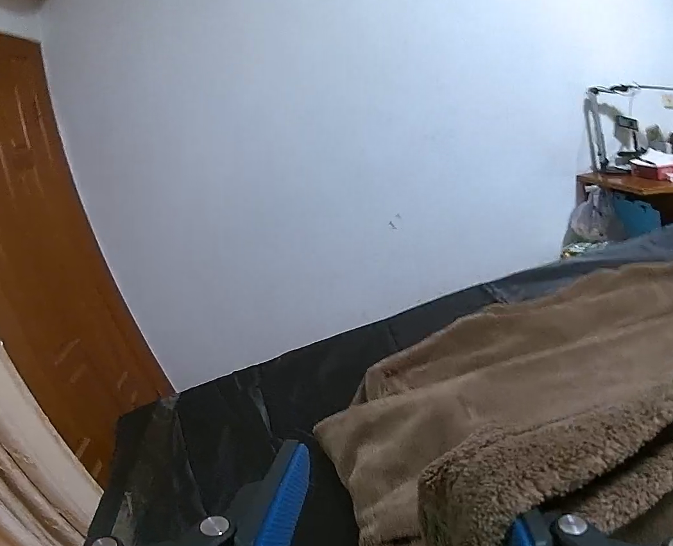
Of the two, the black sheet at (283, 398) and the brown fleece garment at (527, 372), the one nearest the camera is the brown fleece garment.
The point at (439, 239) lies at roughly 1.6 m from the camera.
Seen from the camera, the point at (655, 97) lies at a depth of 1.4 m.
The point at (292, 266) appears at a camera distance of 1.6 m.
